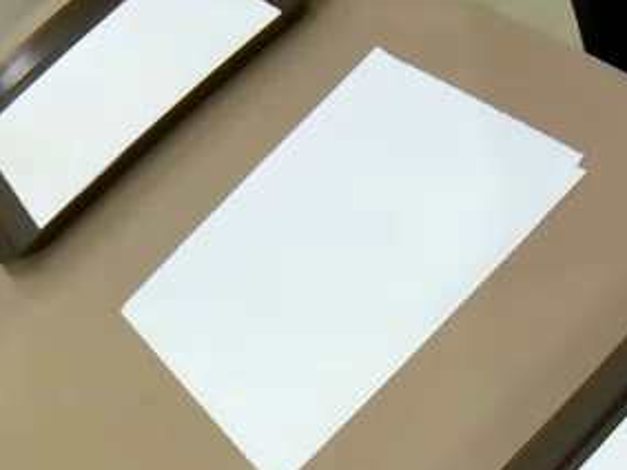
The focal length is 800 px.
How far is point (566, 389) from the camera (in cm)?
45.9
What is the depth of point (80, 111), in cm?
74.3
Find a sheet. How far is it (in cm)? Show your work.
Position in the image: (397, 196)
Opposite edges: (198, 400), (486, 105)
Size in the image = sqrt((486 - 198)**2 + (400 - 105)**2) = 412 px
Physical size ~ 30.2 cm
Depth = focal length * physical size / size in the image = 800 * 30.2 / 412 = 58.6 cm
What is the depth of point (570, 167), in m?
0.523
